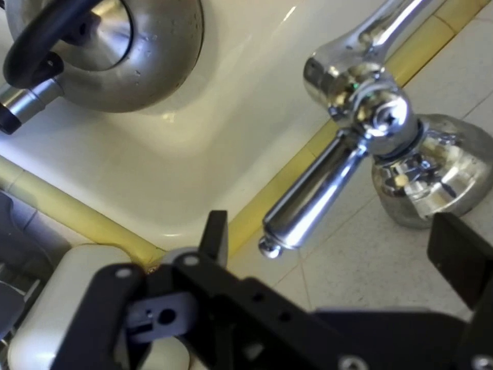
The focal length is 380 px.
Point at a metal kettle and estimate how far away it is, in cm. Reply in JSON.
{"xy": [103, 53], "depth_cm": 32.9}
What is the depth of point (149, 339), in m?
0.114
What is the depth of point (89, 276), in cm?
34.6
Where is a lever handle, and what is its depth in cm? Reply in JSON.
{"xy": [300, 209], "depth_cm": 14.6}
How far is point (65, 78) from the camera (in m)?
0.347
